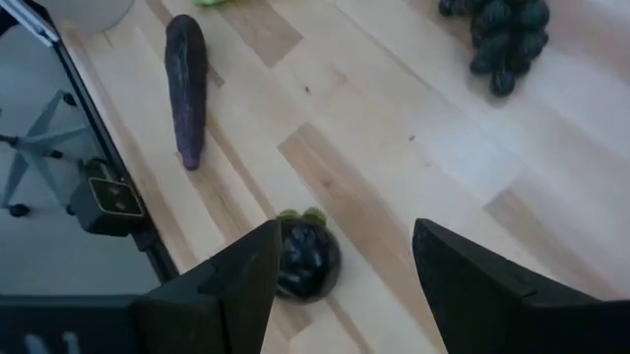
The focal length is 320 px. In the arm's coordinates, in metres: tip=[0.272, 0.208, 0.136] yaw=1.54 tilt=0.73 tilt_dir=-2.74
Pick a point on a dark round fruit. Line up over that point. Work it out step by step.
Dark round fruit: pixel (311, 254)
Where the gripper would land: (402, 254)
Gap right in the image ≈ -0.054 m
Gap up in the image ≈ -0.001 m
Image right, in the arm's axes = (cos(yaw), sin(yaw)) = (cos(1.54), sin(1.54)) = (0.031, 1.000)
Image up, in the arm's axes = (-sin(yaw), cos(yaw)) = (-1.000, 0.031)
Move = gap right * image right + gap up * image up = -0.054 * (0.031, 1.000) + (-0.001) * (-1.000, 0.031) = (-0.001, -0.054) m
Goal = tip + move = (0.272, 0.208) + (-0.001, -0.054) = (0.271, 0.154) m
Length of the move = sqrt((-0.001)^2 + (-0.054)^2) = 0.054 m
Lined up already (within 0.02 m)? 0.054 >= 0.02, so no
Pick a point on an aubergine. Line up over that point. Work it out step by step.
Aubergine: pixel (184, 53)
Where the gripper would land: (402, 254)
Gap right in the image ≈ -0.191 m
Gap up in the image ≈ 0.195 m
Image right, in the arm's axes = (cos(yaw), sin(yaw)) = (cos(1.54), sin(1.54)) = (0.031, 1.000)
Image up, in the arm's axes = (-sin(yaw), cos(yaw)) = (-1.000, 0.031)
Move = gap right * image right + gap up * image up = -0.191 * (0.031, 1.000) + 0.195 * (-1.000, 0.031) = (-0.201, -0.185) m
Goal = tip + move = (0.272, 0.208) + (-0.201, -0.185) = (0.071, 0.023) m
Length of the move = sqrt((-0.201)^2 + (-0.185)^2) = 0.273 m
Lined up already (within 0.02 m)? 0.273 >= 0.02, so no
